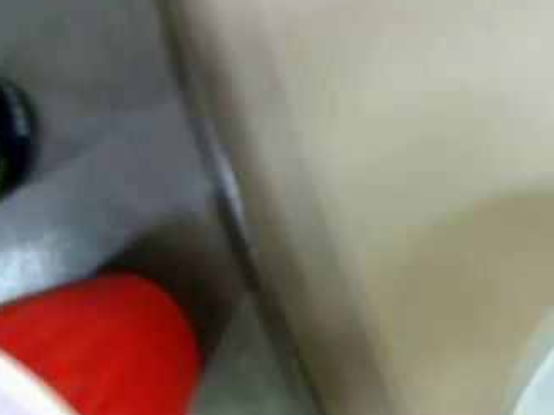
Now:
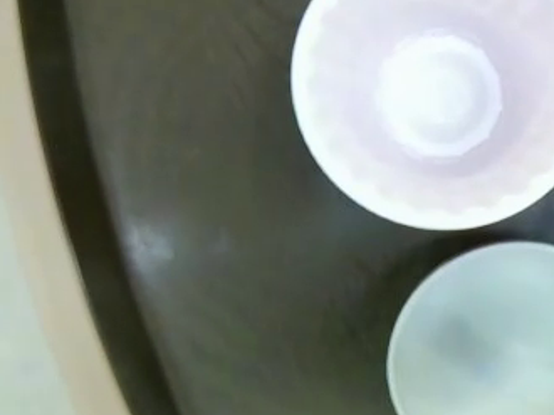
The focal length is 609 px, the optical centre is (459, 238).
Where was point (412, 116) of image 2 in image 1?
hidden
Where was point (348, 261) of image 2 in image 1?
out of view
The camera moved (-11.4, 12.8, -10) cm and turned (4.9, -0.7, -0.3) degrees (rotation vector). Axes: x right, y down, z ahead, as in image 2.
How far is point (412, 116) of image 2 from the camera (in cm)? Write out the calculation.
Match in image 1: hidden, so can't triangulate
Estimated depth ~ 28.5 cm
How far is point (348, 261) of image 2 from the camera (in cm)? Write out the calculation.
Match in image 1: out of view, so can't triangulate
Estimated depth ~ 31.0 cm
